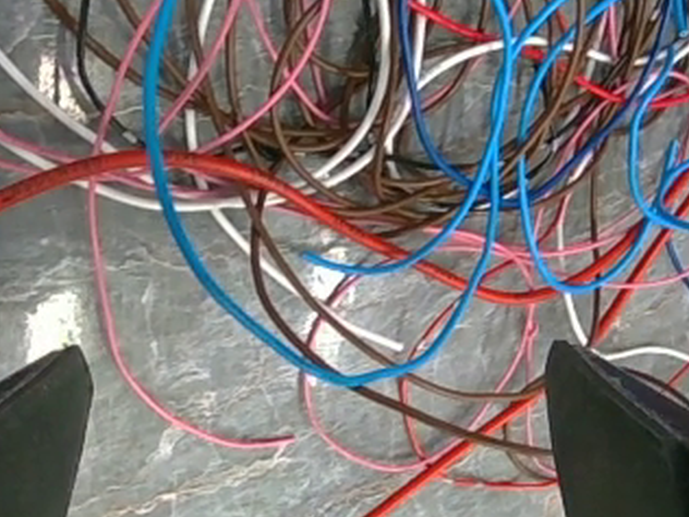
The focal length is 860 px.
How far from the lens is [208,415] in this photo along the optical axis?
0.200 metres

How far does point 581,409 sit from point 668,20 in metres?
0.135

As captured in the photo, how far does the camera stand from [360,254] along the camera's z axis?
21.1 centimetres

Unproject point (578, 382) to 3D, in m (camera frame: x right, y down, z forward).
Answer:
(0.035, 0.019, 0.130)

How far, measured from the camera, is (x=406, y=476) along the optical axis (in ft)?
0.800

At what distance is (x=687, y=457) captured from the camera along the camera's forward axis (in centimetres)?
9.4

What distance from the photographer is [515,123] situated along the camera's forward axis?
0.726ft

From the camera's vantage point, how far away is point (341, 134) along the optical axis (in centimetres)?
18.9

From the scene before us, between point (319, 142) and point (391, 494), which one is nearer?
point (319, 142)

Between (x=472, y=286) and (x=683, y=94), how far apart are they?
87 millimetres

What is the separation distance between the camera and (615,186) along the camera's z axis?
259 mm

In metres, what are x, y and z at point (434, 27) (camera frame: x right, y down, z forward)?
(0.021, -0.055, 0.202)

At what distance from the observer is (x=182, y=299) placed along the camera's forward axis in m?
0.187

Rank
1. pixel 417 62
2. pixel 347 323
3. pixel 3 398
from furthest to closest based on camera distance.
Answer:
pixel 347 323, pixel 417 62, pixel 3 398

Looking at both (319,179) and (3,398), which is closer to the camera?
(3,398)

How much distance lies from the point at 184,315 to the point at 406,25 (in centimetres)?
7.8

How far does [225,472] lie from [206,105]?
91 mm
